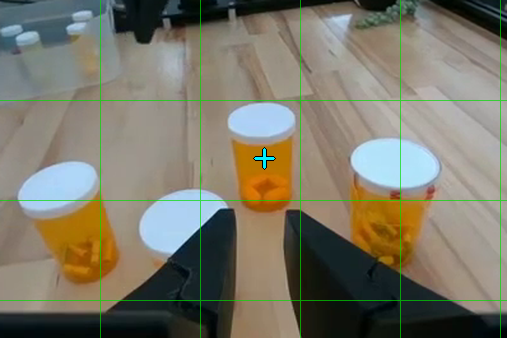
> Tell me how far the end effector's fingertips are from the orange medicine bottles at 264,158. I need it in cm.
16.4
